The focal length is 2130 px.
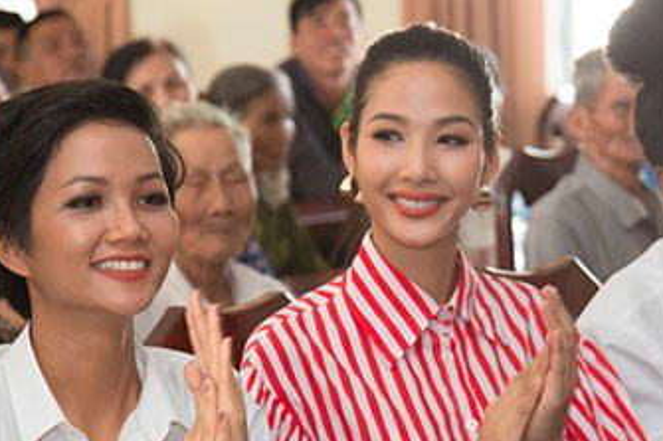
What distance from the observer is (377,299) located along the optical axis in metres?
2.42

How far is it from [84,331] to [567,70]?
21.8 feet

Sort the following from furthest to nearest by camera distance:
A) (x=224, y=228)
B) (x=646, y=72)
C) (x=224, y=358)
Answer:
(x=224, y=228)
(x=646, y=72)
(x=224, y=358)

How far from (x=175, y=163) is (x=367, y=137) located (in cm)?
27

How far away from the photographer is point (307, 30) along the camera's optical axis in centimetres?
711

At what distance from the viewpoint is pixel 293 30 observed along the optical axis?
284 inches

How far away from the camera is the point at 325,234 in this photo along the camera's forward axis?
5.49m

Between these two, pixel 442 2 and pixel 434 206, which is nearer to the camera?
pixel 434 206

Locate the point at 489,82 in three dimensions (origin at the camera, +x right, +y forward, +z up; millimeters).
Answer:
(187, 2522, 164)

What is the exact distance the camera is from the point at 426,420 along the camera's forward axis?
238 cm

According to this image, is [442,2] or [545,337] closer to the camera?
[545,337]

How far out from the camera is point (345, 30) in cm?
714

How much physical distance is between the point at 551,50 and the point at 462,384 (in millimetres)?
6159

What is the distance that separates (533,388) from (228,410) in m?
0.41

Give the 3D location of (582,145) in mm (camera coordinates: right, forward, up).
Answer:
(554, 4690, 166)

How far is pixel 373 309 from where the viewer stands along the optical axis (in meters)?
2.41

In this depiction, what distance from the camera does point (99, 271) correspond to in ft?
7.02

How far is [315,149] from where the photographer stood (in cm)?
668

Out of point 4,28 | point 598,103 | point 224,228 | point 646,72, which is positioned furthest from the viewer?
point 4,28

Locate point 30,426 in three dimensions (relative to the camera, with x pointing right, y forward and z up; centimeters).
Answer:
(-29, 208, -20)

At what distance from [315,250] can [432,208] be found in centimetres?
249

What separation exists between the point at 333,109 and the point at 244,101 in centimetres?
188

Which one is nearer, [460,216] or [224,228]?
[460,216]
